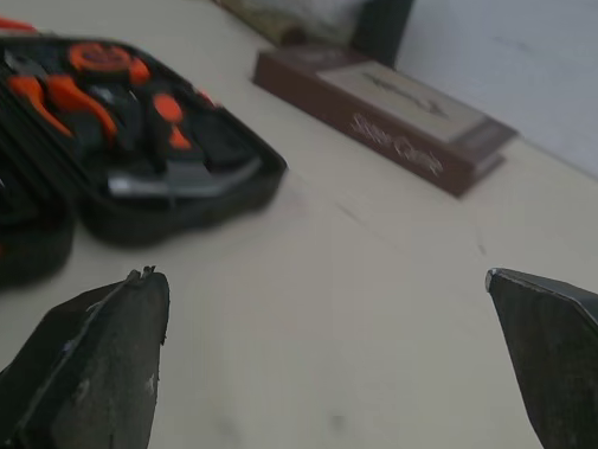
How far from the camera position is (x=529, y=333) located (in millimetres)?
83

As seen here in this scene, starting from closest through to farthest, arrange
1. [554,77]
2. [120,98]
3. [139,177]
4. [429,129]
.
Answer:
[139,177] < [120,98] < [429,129] < [554,77]

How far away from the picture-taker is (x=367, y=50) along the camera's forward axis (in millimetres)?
615

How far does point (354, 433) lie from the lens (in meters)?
0.203

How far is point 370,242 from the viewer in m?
0.331

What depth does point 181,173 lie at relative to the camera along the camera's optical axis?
0.953 feet

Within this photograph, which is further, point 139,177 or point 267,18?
point 267,18

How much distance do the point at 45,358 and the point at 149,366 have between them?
0.029 m

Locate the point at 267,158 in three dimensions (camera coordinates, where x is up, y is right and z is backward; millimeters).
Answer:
(47, -23, -336)

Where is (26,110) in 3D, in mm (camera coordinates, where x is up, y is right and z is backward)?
(71, -170, -291)

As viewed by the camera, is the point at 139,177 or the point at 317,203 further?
the point at 317,203

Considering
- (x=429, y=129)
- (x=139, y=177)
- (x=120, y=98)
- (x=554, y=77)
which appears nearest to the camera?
(x=139, y=177)

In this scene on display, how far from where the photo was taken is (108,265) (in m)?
0.247

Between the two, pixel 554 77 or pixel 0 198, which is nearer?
pixel 0 198

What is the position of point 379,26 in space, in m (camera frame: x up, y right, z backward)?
(0.250, 0.101, -0.600)

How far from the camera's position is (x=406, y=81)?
567 mm

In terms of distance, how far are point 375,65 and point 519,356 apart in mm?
548

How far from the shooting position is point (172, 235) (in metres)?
0.281

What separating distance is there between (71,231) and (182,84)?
0.677 feet

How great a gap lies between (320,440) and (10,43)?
37.3 centimetres

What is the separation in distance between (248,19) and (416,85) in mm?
280

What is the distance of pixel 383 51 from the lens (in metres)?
0.624

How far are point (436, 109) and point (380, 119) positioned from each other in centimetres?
8.9
